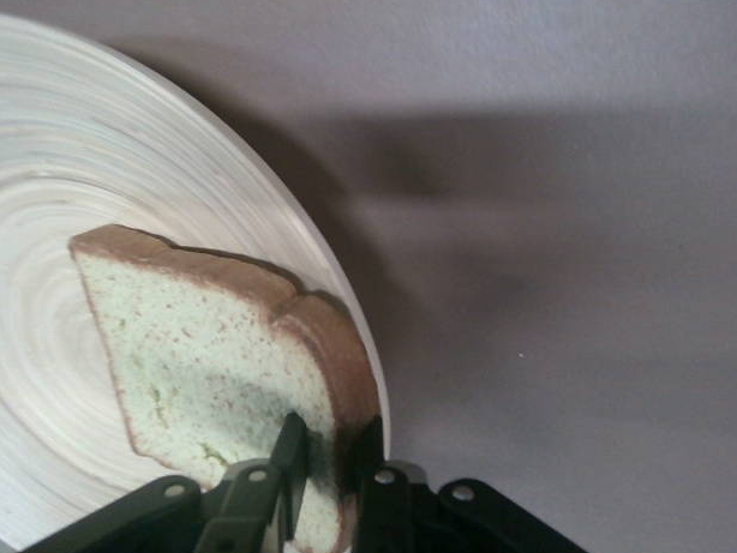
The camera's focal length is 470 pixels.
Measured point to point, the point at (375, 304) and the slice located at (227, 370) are seven centimetres apart.
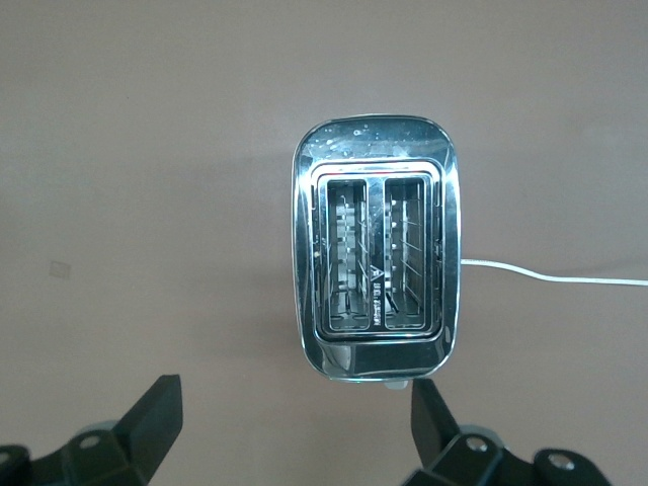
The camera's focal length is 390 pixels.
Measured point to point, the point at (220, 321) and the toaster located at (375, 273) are twenty-nine centimetres apart.
